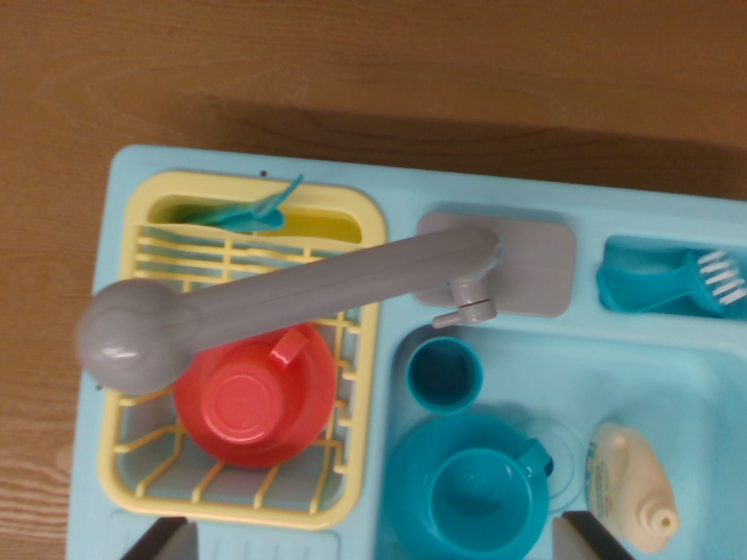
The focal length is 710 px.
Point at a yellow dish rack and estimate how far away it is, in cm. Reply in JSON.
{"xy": [154, 471], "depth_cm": 40.3}
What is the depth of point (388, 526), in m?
0.434
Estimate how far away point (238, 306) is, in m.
0.204
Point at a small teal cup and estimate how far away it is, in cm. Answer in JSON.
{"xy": [445, 370], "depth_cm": 43.4}
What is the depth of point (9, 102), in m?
0.497
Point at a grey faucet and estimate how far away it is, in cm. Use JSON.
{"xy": [144, 329], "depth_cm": 19.2}
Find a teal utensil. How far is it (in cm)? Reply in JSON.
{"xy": [712, 279], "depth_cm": 38.9}
